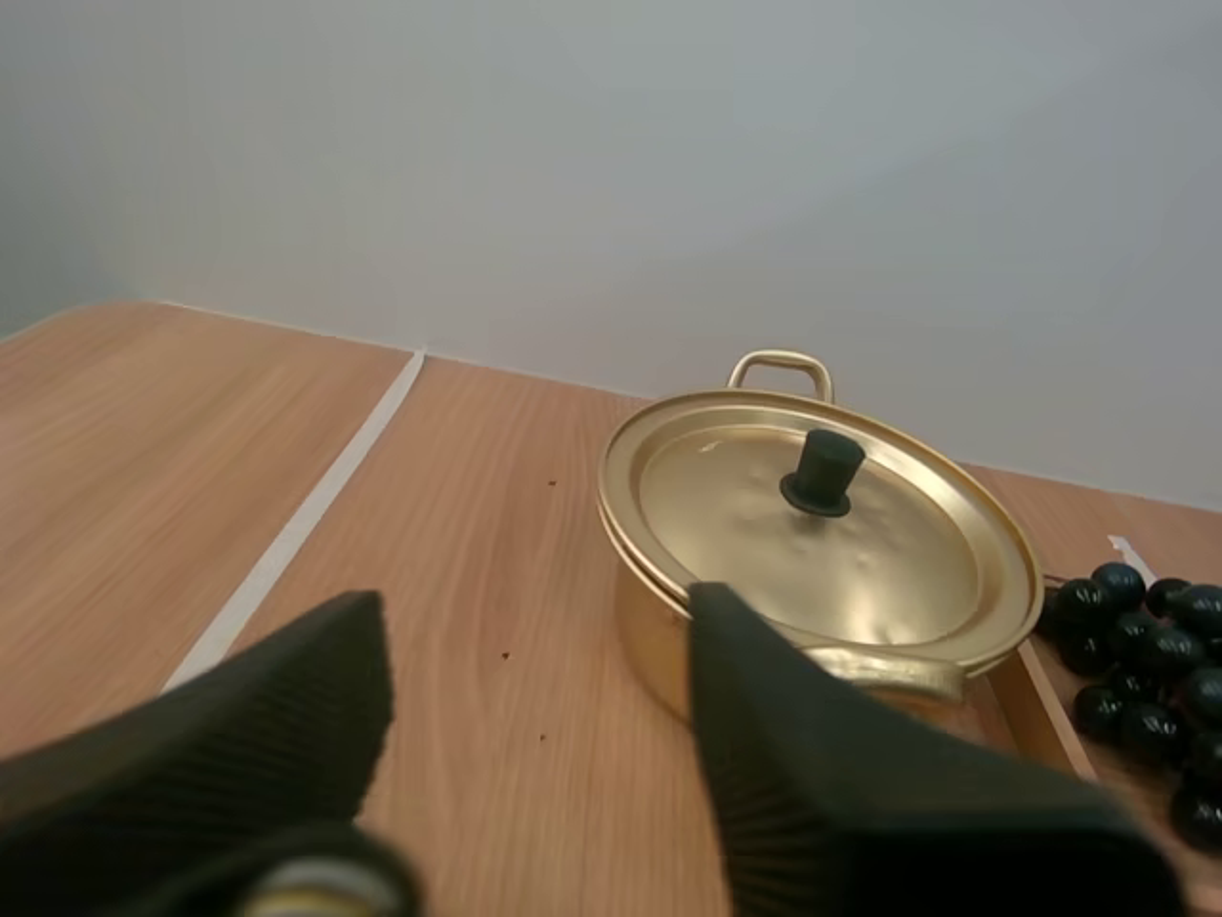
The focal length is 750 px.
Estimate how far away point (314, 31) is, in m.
0.406
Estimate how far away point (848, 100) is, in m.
0.401
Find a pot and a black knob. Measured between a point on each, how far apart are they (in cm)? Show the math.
Pot: pixel (854, 535), depth ≈ 27.3 cm
Black knob: pixel (816, 488), depth ≈ 28.0 cm
Difference in the image plane ≈ 2.1 cm
Depth difference = 28.0 − 27.3 = 0.7 cm
Distance = √(difference in the image plane² + depth difference²) = √(2.1² + 0.7²) = 2.2 cm
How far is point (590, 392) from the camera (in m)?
0.501
